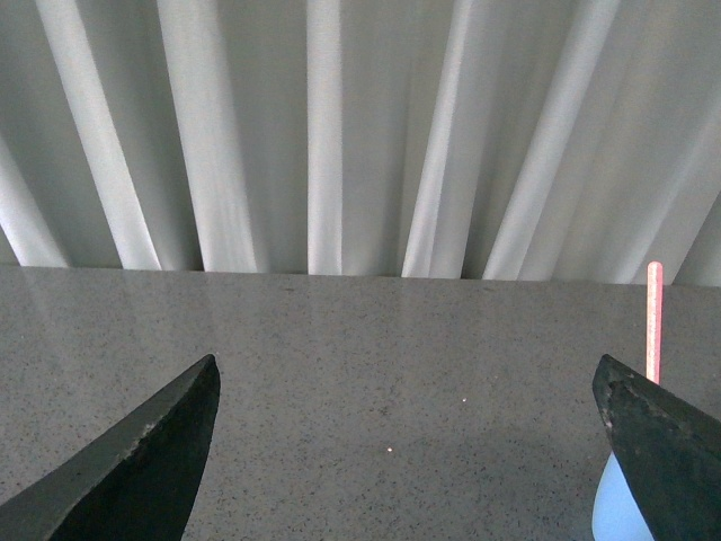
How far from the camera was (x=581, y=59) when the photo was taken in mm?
464

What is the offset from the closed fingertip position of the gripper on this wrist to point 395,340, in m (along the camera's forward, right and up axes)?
(0.439, 0.034, -0.055)

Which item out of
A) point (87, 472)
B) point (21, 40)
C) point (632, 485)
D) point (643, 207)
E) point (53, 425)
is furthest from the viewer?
point (643, 207)

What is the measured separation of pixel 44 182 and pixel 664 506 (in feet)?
2.398

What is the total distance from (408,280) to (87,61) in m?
0.469

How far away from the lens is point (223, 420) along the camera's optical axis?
0.434 metres

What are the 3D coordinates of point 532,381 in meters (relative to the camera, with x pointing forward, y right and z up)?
(0.488, 0.188, -0.114)

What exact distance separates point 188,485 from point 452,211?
54.7 centimetres

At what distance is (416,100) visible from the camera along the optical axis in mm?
547

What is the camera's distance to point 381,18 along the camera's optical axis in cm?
48.1

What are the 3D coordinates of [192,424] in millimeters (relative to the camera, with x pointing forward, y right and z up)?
(85, -32, -28)

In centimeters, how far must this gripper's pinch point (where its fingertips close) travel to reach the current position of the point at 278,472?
33.1

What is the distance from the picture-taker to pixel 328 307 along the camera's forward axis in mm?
597

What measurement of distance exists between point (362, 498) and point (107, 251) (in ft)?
1.774

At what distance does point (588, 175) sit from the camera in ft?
1.902

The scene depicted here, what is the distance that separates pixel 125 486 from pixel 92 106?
0.568m

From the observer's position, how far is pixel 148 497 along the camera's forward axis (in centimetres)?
7.2

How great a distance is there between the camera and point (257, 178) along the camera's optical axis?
0.589m

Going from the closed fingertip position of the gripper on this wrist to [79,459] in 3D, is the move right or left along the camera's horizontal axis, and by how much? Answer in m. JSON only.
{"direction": "left", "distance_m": 0.051}

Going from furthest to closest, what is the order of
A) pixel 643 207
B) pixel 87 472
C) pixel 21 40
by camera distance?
1. pixel 643 207
2. pixel 21 40
3. pixel 87 472

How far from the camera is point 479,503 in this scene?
36.9cm

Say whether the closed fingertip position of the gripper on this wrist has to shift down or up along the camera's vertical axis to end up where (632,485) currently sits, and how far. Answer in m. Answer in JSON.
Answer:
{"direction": "down", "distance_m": 0.020}

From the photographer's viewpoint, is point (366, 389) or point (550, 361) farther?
point (550, 361)

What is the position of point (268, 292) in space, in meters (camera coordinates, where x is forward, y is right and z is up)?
(0.622, -0.126, -0.021)

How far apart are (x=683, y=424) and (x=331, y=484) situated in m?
0.349

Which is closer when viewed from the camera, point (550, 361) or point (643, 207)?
point (550, 361)

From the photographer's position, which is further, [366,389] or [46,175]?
[46,175]
